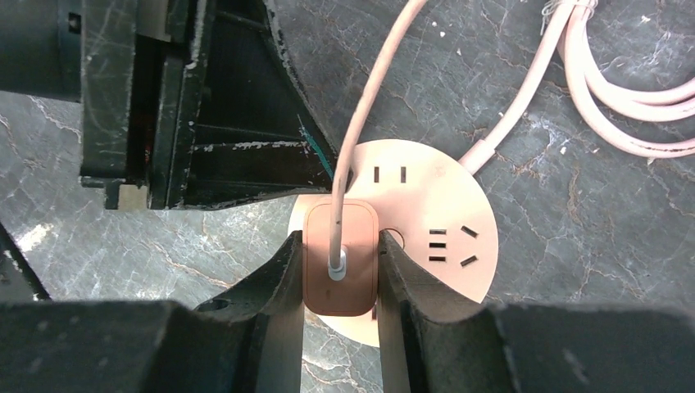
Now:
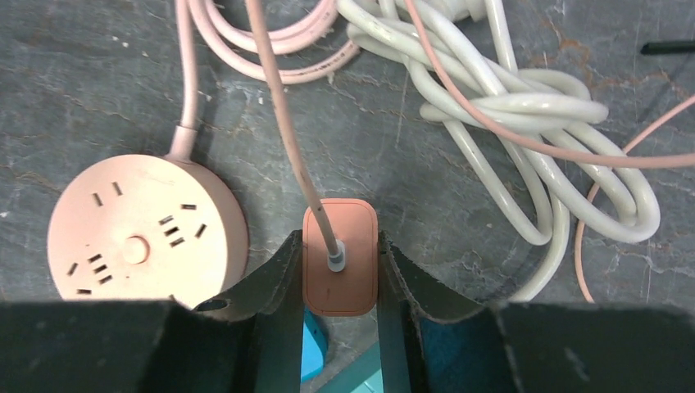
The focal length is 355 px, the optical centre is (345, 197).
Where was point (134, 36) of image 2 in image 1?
[455, 29]
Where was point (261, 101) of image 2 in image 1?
[563, 150]
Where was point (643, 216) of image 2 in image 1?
out of view
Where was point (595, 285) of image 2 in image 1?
out of view
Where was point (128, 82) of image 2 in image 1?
[428, 72]
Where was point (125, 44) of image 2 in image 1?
[442, 34]
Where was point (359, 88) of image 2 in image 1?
[679, 182]
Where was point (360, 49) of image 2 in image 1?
out of view
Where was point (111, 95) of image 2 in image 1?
[404, 77]
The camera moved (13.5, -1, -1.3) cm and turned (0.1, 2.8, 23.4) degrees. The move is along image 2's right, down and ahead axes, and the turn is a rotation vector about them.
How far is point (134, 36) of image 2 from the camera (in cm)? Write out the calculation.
Match in image 1: (455, 29)
Lens distortion: small
Corrected for the turn = (455, 29) rotated by (-0.1, -2.8, -23.4) degrees = (362, 5)
Parallax in x = 362 − 134 = 228 px
Pixels from centre = 362 − 345 = 17 px
Depth = (focal length × move right − pixels from centre × move ahead) / parallax = (355 × 13.5 − 17 × (-1.3)) / 228 = (4792.5 − (-22.1)) / 228 = 4814.6 / 228 = 21.1 cm
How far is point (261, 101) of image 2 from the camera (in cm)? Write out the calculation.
Match in image 1: (563, 150)
Lens distortion: small
Corrected for the turn = (563, 150) rotated by (-0.1, -2.8, -23.4) degrees = (505, 75)
Parallax in x = 505 − 261 = 244 px
Pixels from centre = 505 − 345 = 160 px
Depth = (focal length × move right − pixels from centre × move ahead) / parallax = (355 × 13.5 − 160 × (-1.3)) / 244 = (4792.5 − (-208)) / 244 = 5000.5 / 244 = 20.5 cm
